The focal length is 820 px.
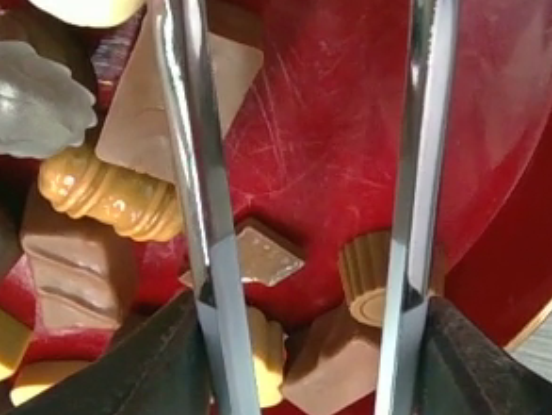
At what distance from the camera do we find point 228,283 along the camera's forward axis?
132 mm

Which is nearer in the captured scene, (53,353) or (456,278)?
(456,278)

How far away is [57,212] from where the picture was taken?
6.98 inches

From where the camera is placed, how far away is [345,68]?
0.523ft

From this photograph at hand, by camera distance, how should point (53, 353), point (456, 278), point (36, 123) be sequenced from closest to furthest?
point (36, 123) < point (456, 278) < point (53, 353)

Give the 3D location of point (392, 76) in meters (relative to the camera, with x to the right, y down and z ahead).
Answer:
(0.023, -0.026, 0.160)

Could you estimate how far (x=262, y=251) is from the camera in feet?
0.620

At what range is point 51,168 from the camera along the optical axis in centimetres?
16.3

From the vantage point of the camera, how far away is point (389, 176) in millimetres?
179

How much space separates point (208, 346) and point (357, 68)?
0.207 ft

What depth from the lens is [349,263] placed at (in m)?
0.192

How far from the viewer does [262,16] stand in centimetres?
15.2

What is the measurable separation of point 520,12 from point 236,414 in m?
0.089

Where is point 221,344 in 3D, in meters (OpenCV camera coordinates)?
(-0.009, 0.022, 0.134)

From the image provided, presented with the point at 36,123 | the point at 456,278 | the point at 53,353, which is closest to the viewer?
the point at 36,123

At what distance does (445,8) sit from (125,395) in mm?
73

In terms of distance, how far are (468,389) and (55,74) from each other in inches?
3.42

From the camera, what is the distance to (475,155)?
0.173 meters

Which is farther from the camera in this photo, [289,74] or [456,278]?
[456,278]

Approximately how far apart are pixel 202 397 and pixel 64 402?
0.117ft

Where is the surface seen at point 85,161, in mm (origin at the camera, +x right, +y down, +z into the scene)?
(-37, -9, 161)

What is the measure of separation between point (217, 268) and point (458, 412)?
0.051 m
